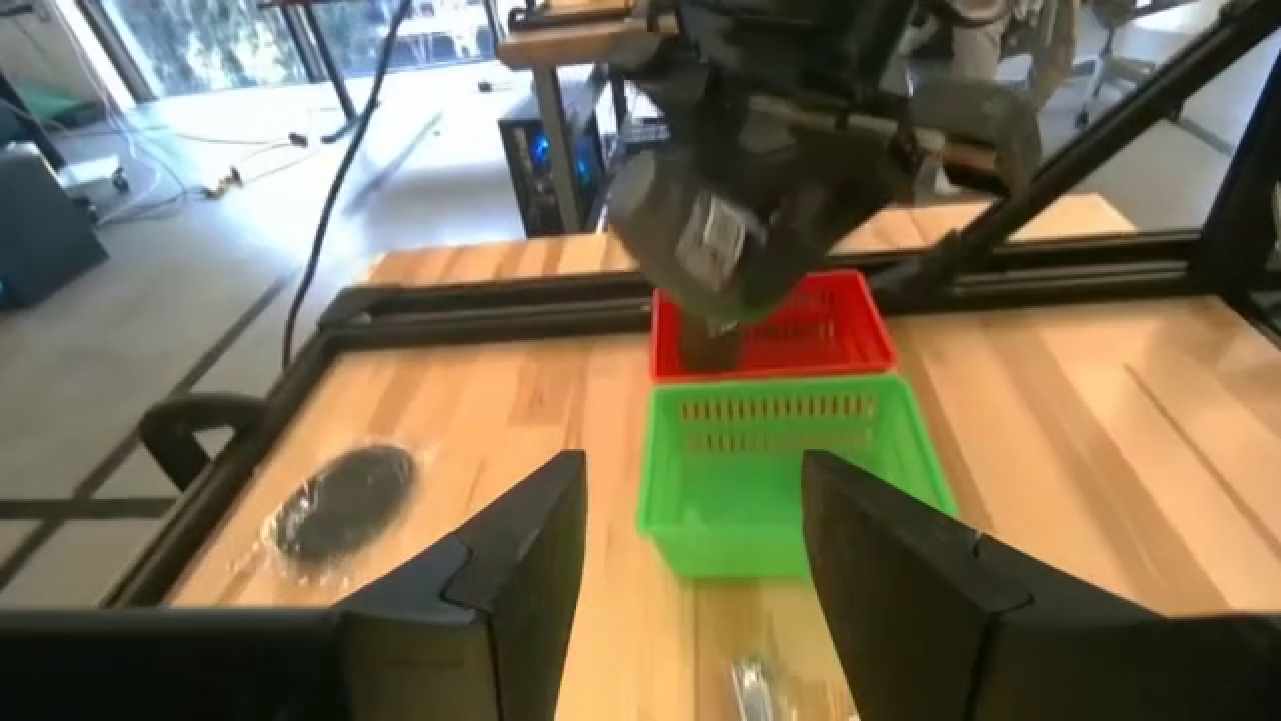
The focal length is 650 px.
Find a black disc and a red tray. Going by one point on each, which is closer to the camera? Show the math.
Black disc: pixel (335, 513), depth ≈ 42.4 cm
Red tray: pixel (821, 337), depth ≈ 47.5 cm
Depths: 42.4 < 47.5
Closer: black disc
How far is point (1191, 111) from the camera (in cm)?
266.2
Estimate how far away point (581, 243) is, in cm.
67.8
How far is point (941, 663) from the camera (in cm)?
6.6
